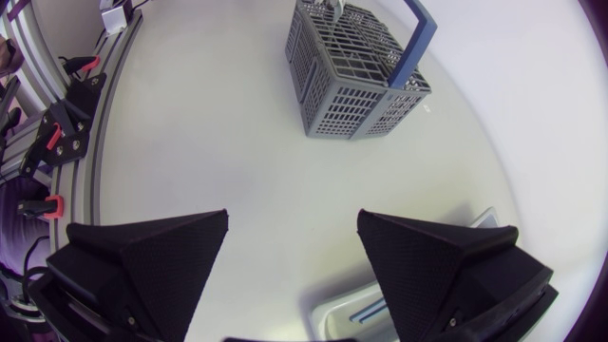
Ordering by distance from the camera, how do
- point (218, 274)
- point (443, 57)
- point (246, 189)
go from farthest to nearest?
point (443, 57), point (246, 189), point (218, 274)

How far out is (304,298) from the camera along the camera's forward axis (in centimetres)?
20.6

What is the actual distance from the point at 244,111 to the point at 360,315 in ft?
1.027

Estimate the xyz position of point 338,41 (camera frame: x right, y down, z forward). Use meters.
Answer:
(0.054, -0.147, 0.235)

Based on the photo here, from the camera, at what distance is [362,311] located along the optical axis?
20.6 centimetres

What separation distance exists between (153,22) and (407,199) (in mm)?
669

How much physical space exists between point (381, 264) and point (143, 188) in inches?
10.45

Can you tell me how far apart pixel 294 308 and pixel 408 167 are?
10.53 inches

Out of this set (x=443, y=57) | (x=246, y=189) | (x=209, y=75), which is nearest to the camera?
(x=246, y=189)

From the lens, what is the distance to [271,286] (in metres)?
0.206

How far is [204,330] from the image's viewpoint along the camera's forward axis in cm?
16.5

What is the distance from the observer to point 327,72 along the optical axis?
219 mm

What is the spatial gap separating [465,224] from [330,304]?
30.5cm

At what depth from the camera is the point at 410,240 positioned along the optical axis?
0.206ft

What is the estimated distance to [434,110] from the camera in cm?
41.5

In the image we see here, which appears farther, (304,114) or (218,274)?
(304,114)

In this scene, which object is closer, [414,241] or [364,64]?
[414,241]

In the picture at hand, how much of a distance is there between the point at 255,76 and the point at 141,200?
10.10 inches

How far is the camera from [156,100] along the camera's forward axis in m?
0.278

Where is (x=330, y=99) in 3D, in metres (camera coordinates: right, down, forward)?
(0.038, -0.066, 0.227)

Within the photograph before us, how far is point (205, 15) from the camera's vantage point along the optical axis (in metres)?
0.408

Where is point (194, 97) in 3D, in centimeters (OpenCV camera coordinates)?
(-15.4, -9.5, 29.4)

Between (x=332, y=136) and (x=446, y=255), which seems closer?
(x=446, y=255)
